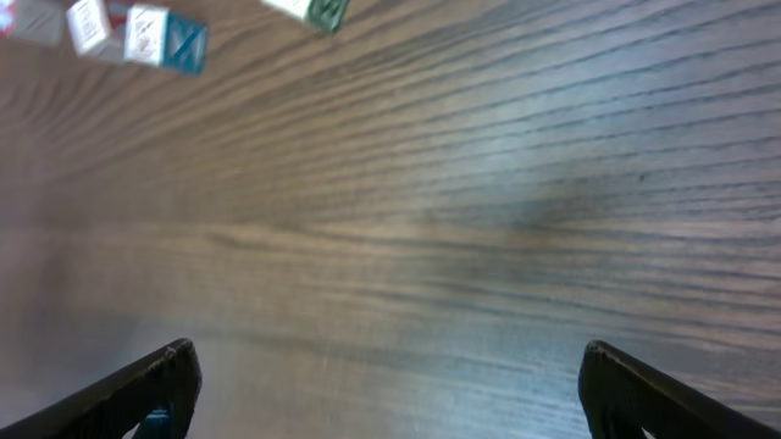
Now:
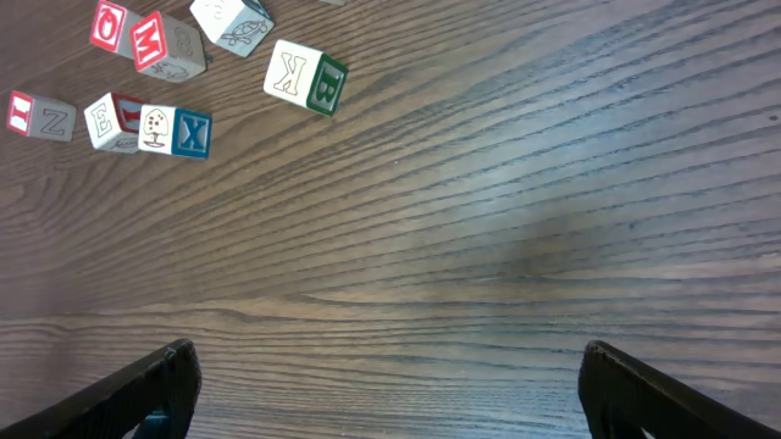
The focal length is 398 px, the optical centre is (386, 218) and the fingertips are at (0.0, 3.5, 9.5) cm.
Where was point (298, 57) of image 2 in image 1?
out of view
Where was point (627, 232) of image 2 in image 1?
[637, 183]
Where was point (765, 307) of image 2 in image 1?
[768, 272]
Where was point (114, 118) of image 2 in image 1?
[98, 21]
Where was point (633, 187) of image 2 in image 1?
[651, 135]
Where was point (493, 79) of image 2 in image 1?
[513, 4]
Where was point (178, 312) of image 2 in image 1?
[169, 235]
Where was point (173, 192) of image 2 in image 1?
[166, 108]
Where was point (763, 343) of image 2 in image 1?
[758, 308]
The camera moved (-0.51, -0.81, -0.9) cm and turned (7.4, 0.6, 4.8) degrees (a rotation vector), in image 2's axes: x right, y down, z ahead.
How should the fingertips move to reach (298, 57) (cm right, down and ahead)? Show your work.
Match in image 1: out of view, so can't triangulate
Estimated depth ≈ 20.7 cm
Right of the camera = (x - centre x) × depth / focal length = (298 - 386) × 20.7 / 398 = -4.6 cm
Down from the camera = (y - centre y) × depth / focal length = (57 - 218) × 20.7 / 398 = -8.4 cm
Offset = (right, down, depth) - fingertips = (-4.6, -8.4, 20.7) - (0.0, 3.5, 9.5) = (-4.6, -11.9, 11.2) cm
Would closing now pinch that exact spot? no
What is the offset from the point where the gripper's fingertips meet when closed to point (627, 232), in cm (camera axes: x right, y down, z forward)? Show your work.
Match in image 1: (637, 183)
Lens distortion: small
Corrected for the turn = (637, 183) rotated by (-7.4, -0.6, -4.8) degrees = (628, 214)
Parallax in y = 214 - 232 = -18 px
Pixels from centre = 214 - 218 = -4 px
Depth = (focal length × move down - pixels from centre × move ahead) / parallax = (398 × (-0.81) - (-4) × (-0.9)) / (-18) = (-322.38 - 3.6) / (-18) = -325.98 / (-18) = 18.1 cm
Right of the camera ≈ 11.1 cm
Down from the camera ≈ 0.7 cm
Offset = (right, down, depth) - fingertips = (11.1, 0.7, 18.1) - (0.0, 3.5, 9.5) = (11.1, -2.8, 8.6) cm
Would closing now pinch that exact spot? no
